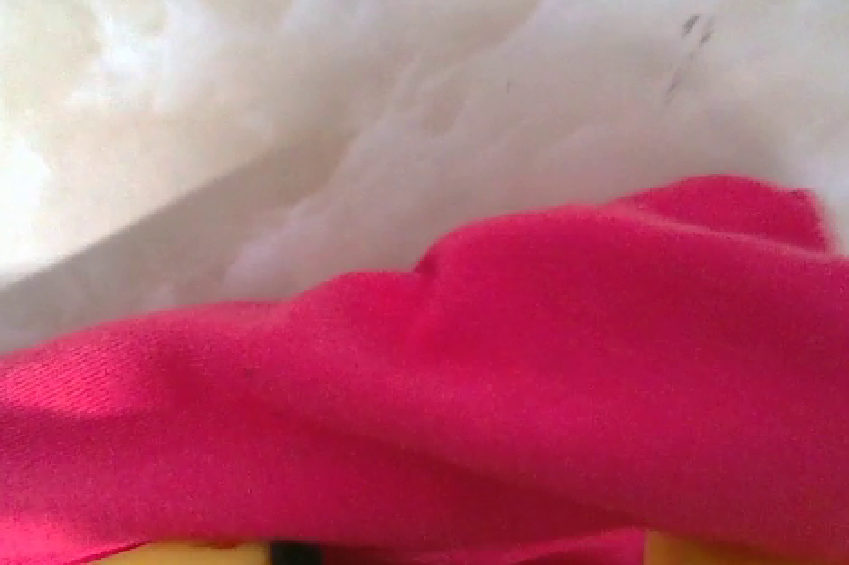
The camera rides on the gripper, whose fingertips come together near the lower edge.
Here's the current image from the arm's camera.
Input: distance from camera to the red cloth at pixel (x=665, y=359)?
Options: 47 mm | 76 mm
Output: 76 mm
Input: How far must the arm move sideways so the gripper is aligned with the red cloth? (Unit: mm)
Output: Right: 19 mm.
